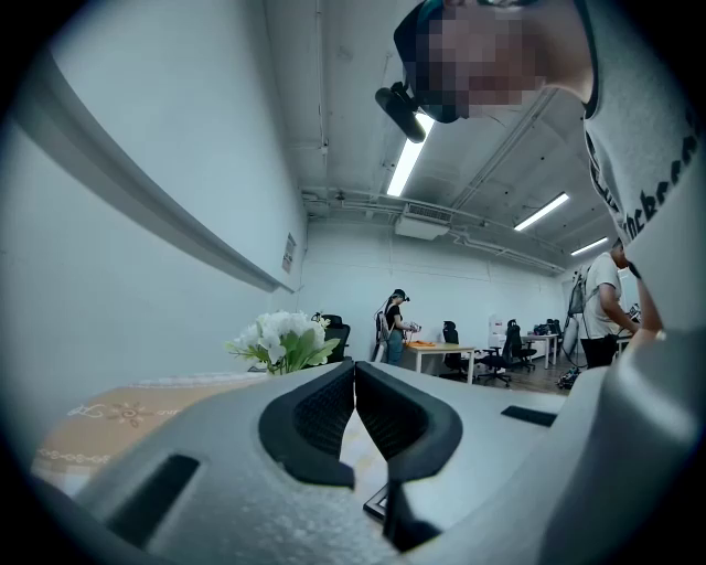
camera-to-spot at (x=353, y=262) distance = 324 cm
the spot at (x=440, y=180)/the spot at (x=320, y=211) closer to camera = The spot at (x=440, y=180)
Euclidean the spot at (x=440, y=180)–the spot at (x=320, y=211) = 231 cm
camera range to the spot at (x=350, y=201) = 287 cm
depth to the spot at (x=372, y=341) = 293 cm
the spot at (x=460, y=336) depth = 308 cm
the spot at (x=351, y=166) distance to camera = 229 cm
